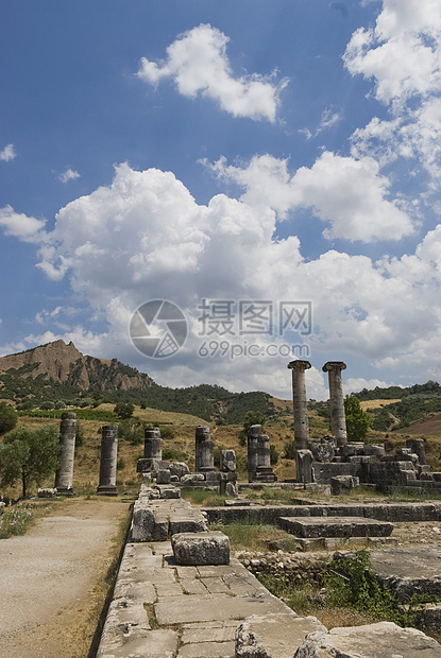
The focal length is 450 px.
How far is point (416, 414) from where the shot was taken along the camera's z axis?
65688 millimetres

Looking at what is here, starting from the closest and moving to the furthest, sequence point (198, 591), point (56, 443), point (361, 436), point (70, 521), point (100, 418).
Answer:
1. point (198, 591)
2. point (70, 521)
3. point (56, 443)
4. point (361, 436)
5. point (100, 418)

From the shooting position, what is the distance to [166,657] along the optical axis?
3143mm

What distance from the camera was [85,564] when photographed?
9117 mm

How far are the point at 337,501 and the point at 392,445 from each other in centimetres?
2963

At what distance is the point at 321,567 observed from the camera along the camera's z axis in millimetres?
6652

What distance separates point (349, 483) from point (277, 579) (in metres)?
14.1

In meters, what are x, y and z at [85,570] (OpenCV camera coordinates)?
(-2.56, 4.58, 8.61)

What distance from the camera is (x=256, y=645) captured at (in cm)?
275

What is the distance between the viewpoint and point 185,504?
11.0 m

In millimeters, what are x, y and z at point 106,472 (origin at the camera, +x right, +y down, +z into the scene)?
(-6892, 8728, 27562)

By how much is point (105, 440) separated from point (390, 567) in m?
24.5

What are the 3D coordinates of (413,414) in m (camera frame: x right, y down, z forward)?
(28.13, 12.44, 66.12)

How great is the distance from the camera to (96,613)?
6133 mm

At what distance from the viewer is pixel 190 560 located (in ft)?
19.2

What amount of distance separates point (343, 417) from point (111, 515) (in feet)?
49.1

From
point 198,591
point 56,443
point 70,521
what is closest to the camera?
point 198,591

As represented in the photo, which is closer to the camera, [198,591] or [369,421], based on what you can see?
[198,591]

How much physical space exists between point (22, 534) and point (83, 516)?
467 cm

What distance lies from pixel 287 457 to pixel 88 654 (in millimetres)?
38102

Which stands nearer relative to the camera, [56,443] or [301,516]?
[301,516]

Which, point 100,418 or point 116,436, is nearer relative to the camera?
point 116,436

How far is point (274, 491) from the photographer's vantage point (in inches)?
691
